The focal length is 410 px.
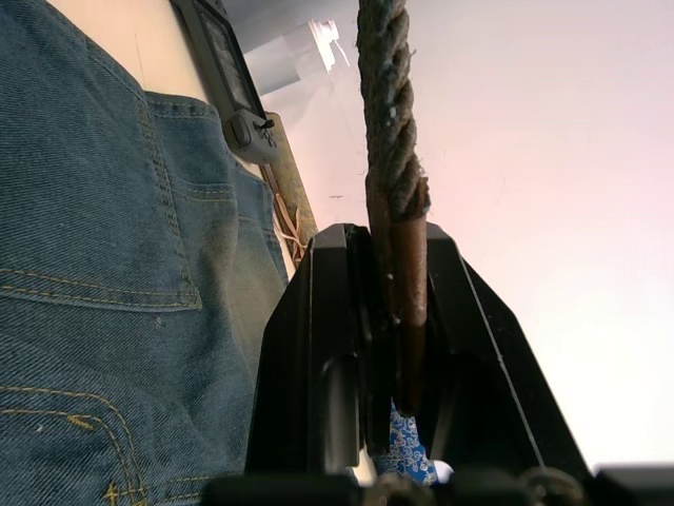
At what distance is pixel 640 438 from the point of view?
0.61 meters

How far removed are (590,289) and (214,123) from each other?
1.864ft

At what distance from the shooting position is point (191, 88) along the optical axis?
38.6 cm

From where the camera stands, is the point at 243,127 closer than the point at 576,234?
Yes

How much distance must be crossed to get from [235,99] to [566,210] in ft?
1.59

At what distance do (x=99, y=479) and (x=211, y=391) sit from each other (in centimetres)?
8.6

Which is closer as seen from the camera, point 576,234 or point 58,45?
point 58,45

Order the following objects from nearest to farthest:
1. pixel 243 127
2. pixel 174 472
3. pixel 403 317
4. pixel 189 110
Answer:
pixel 403 317
pixel 174 472
pixel 189 110
pixel 243 127

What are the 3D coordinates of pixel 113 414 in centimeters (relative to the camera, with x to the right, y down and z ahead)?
(-8.3, 6.0, 15.0)

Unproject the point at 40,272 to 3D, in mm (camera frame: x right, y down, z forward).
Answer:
(-106, 8, 145)

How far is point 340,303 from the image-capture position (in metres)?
0.06

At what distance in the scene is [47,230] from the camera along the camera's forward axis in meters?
0.15

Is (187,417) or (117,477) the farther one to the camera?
(187,417)

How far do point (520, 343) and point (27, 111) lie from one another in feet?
0.65

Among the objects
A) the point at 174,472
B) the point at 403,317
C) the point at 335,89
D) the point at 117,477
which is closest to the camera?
the point at 403,317

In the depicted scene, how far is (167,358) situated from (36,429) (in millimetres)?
80

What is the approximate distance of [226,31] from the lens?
19.54 inches

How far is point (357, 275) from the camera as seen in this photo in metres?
0.07

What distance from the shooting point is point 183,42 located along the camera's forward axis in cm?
41.9

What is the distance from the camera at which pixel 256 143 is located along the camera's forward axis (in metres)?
0.44

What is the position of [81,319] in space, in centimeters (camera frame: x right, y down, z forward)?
(-9.8, 2.7, 15.6)

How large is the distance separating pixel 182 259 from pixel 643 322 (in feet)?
2.13

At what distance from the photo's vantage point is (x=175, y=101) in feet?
0.96
